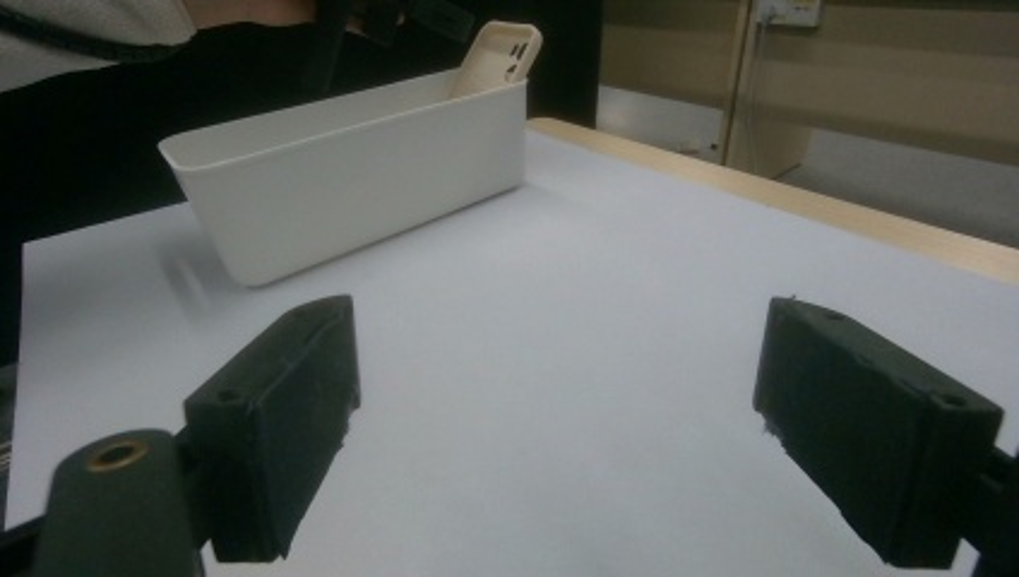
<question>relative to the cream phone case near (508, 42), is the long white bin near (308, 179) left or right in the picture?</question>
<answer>left</answer>
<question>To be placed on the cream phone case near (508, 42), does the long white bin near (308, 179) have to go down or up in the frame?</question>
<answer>up</answer>
